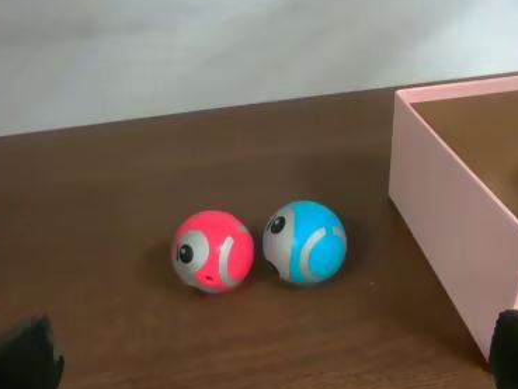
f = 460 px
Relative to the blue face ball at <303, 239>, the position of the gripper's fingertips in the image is lower.
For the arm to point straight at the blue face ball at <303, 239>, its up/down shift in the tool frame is 0.10 m down.
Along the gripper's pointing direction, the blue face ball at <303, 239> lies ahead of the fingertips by 0.18 m.
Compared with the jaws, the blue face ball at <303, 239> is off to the right.
